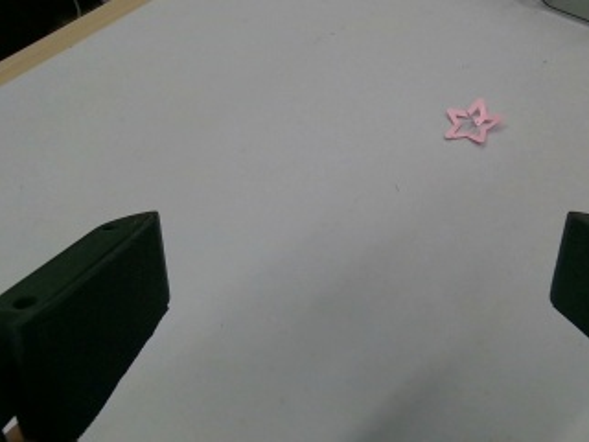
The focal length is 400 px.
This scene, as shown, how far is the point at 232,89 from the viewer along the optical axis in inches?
10.96

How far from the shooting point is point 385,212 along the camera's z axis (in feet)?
0.637

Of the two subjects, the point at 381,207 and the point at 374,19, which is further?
the point at 374,19

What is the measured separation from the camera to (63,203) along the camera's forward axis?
259mm

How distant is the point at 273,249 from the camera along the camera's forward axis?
0.657 feet

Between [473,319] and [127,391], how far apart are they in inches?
5.98

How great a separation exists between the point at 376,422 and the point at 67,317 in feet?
0.398

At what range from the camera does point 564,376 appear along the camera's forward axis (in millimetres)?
137

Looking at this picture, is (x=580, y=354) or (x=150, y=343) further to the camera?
(x=150, y=343)

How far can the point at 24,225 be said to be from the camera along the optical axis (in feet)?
0.845

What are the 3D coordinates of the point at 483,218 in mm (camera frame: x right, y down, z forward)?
(88, -1, 178)

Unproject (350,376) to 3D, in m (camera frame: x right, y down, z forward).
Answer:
(0.023, 0.063, 0.159)

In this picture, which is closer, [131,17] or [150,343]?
[150,343]

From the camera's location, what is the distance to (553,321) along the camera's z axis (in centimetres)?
14.8

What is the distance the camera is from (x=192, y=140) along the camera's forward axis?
10.24 inches

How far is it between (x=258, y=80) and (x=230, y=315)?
0.166 metres

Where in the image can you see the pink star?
[472, 120]

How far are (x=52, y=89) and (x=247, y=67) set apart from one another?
0.168m
